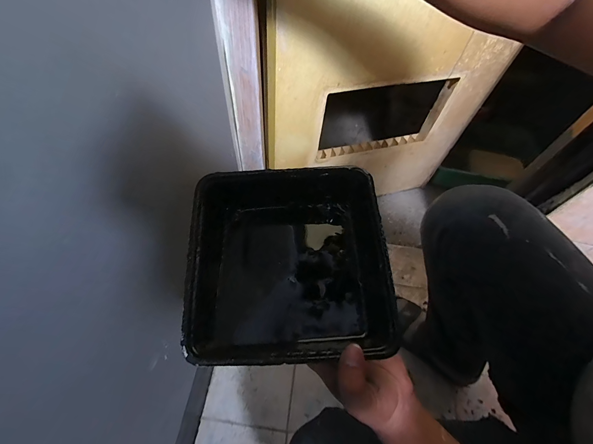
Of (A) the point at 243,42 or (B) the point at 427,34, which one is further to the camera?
(B) the point at 427,34

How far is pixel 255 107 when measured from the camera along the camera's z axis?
1.772 feet

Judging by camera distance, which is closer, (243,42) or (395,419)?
(395,419)

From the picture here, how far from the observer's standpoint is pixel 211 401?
0.651m

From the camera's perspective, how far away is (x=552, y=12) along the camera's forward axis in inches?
11.00

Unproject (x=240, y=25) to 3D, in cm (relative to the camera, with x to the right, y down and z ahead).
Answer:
(-8.5, -29.9, 42.1)

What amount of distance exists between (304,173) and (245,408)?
0.601 meters

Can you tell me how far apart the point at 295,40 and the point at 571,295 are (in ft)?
1.833

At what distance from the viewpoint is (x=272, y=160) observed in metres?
0.698

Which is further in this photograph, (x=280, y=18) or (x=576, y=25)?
(x=280, y=18)

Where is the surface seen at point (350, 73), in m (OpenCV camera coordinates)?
(0.111, -0.307, 0.571)

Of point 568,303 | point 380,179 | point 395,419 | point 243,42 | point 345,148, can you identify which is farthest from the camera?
point 380,179

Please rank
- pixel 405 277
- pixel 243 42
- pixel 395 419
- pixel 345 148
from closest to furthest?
1. pixel 395 419
2. pixel 243 42
3. pixel 345 148
4. pixel 405 277

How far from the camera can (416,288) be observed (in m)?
0.845

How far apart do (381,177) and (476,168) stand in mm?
428

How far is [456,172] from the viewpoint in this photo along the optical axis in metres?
1.013

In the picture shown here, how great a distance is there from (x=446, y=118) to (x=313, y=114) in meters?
0.441

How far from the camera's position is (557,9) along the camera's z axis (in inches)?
10.87

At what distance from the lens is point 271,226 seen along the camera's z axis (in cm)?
36.7

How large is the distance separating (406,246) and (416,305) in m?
0.225

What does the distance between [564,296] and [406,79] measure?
0.508m

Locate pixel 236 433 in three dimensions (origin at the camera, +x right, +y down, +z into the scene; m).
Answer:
(-0.135, 0.477, 0.625)

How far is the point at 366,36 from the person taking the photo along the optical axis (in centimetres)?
52.2
